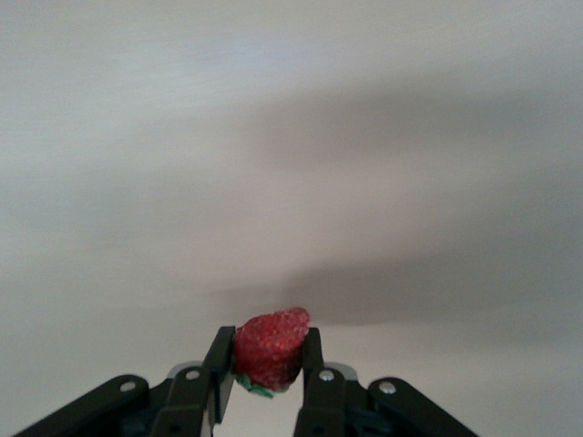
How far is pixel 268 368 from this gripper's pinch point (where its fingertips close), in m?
0.033

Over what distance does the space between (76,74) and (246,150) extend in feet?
0.273

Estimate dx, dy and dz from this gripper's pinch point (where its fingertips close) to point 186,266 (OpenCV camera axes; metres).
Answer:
(-0.046, -0.035, 0.022)

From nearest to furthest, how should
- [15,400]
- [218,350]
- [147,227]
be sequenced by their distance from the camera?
[218,350], [147,227], [15,400]

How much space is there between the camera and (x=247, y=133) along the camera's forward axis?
160 millimetres

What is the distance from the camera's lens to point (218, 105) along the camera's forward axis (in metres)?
0.157

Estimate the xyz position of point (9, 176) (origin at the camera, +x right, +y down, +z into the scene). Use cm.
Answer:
(-14.3, -2.2, 17.6)

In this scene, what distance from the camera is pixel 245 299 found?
0.622 feet

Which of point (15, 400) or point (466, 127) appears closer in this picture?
point (466, 127)

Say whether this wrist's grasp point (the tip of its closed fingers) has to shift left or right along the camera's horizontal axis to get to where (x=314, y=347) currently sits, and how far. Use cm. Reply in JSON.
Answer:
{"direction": "right", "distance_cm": 1.9}

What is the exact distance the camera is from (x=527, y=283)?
0.175 meters

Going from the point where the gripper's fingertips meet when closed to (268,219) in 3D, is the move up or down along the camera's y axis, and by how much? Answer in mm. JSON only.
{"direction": "up", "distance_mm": 60}

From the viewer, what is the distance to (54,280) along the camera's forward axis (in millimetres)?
195

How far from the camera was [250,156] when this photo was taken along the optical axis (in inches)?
6.44

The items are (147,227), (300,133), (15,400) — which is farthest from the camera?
(15,400)

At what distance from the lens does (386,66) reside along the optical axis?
5.77 inches

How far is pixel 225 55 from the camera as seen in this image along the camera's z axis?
0.492ft

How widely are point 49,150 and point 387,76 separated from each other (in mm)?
162

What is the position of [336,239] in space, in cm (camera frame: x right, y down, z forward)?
(2.1, 1.0, 17.4)

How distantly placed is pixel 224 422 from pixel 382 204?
16.8cm

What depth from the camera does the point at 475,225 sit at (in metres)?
0.166

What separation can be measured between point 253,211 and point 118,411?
9.8 cm

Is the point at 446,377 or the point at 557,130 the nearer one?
the point at 557,130

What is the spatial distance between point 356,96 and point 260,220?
0.073 m

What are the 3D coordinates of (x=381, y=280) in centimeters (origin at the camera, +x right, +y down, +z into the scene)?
(4.5, 3.1, 18.0)

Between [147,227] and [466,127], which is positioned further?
[147,227]

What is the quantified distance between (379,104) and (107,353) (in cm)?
20.6
